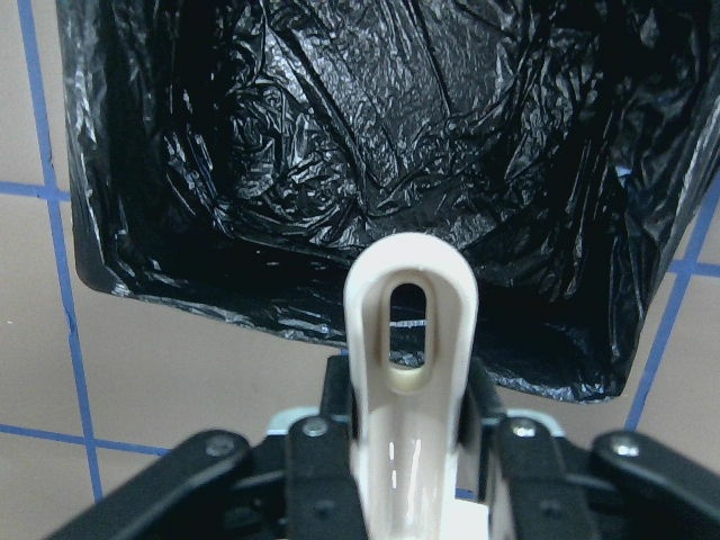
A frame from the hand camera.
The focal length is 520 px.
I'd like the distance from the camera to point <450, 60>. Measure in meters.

0.331 m

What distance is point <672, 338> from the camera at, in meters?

0.390 m

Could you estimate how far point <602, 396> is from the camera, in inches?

11.3 in

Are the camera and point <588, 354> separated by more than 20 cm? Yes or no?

yes

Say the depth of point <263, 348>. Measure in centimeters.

43.0 cm

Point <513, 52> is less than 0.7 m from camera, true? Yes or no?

yes

